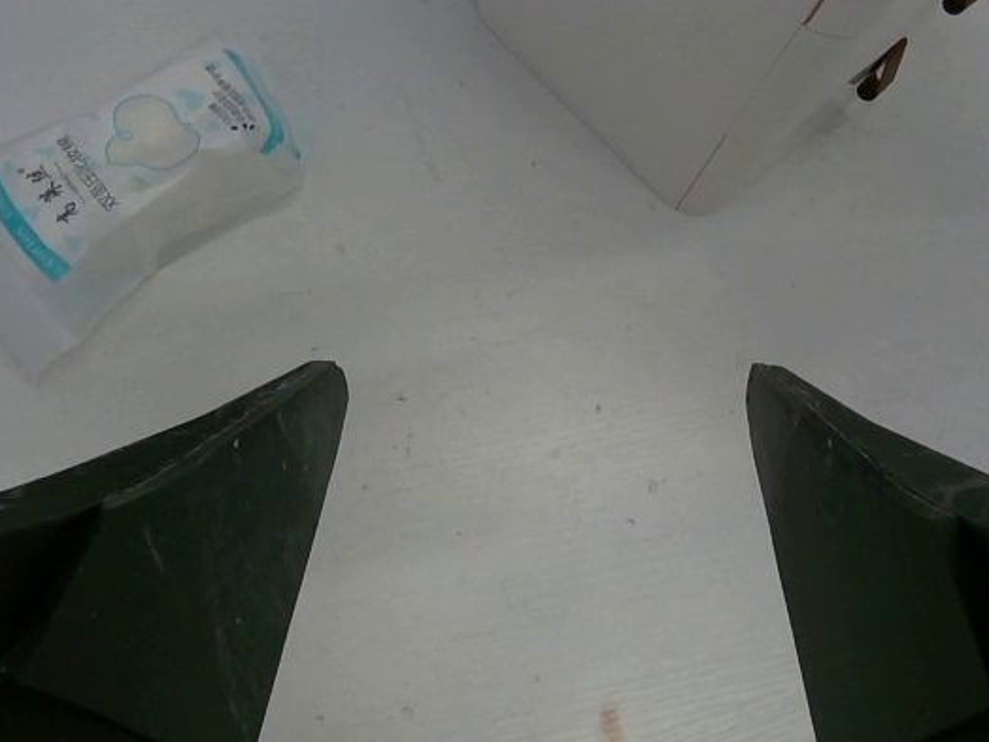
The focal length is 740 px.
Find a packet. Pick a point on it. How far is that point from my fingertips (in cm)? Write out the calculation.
Where the fingertips would meet: at (542, 379), depth ≈ 14.9 cm
Packet: at (95, 199), depth ≈ 31.0 cm
Forward = object depth - fingertip depth = 31.0 - 14.9 = 16.1 cm
Right of the fingertips ≈ -19.5 cm
Down from the fingertips ≈ -5.8 cm
Total distance = √(forward² + right² + down²) = √(16.1² + (-19.5)² + (-5.8)²) = 25.9 cm
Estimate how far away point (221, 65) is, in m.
0.348
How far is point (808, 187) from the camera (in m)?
0.435
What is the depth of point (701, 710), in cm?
32.4
